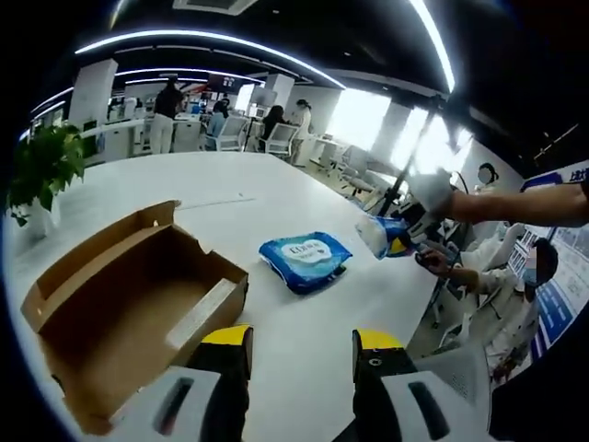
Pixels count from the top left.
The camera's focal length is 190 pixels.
> Can the hand, opened 30 cm, get around the wipes pack at pixel (307,261)?
yes
